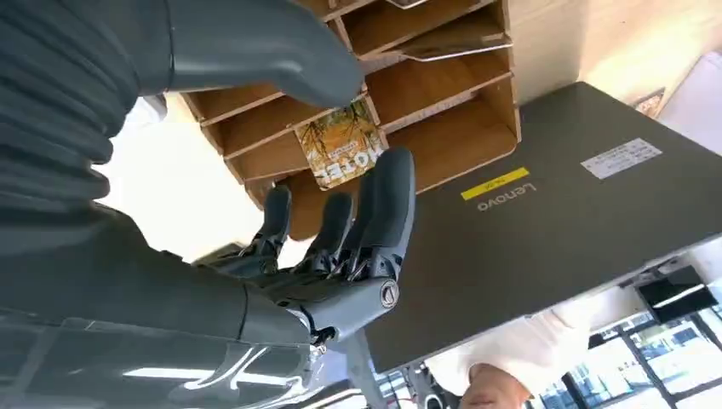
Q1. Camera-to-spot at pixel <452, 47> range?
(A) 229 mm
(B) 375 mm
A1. A

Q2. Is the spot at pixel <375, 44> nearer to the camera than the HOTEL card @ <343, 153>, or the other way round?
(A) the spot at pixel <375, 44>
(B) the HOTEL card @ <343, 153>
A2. A

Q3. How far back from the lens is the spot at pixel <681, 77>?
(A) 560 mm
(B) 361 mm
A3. A

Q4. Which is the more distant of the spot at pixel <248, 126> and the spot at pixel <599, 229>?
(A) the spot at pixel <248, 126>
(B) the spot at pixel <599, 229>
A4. B

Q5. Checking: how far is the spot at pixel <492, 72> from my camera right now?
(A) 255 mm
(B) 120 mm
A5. A

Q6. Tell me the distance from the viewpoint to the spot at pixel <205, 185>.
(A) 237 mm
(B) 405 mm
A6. B

